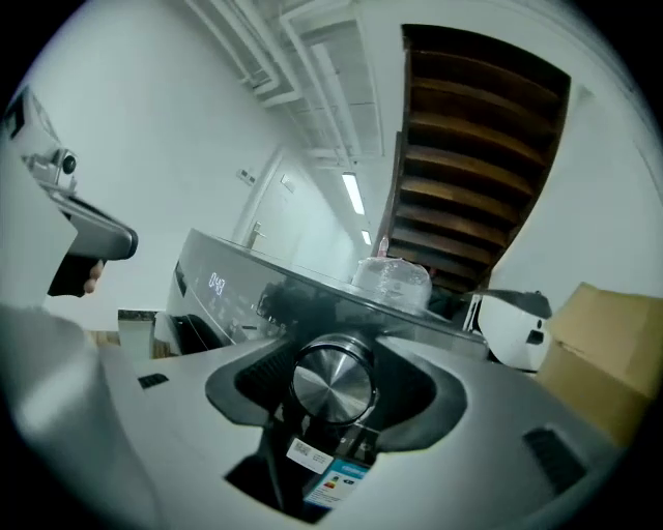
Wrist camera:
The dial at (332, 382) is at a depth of 0.08 meters.
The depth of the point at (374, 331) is 0.11 meters.
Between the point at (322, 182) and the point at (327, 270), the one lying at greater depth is the point at (327, 270).
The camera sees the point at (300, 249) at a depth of 2.56 meters.
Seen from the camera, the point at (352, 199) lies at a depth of 2.66 meters.
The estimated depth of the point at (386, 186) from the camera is 2.38 meters.
